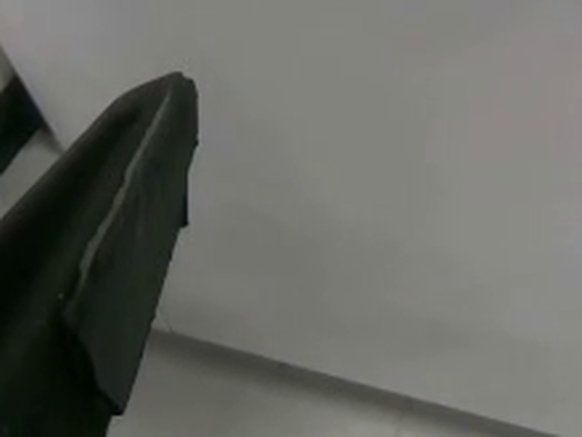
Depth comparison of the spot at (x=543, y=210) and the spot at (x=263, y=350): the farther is the spot at (x=263, y=350).
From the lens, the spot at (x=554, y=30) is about 30.6 cm away.
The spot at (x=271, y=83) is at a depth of 40.4 cm.
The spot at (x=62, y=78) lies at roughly 47.2 cm from the camera.
